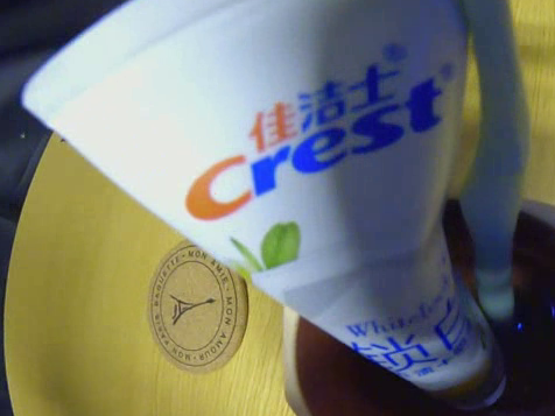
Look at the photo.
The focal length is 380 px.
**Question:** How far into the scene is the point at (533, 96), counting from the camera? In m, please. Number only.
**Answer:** 0.17

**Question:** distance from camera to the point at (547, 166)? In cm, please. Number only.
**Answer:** 15

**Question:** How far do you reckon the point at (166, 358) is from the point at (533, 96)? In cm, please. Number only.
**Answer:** 31

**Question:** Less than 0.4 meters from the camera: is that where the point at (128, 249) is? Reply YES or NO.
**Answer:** YES.

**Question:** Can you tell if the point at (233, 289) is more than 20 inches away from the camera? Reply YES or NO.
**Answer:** NO.

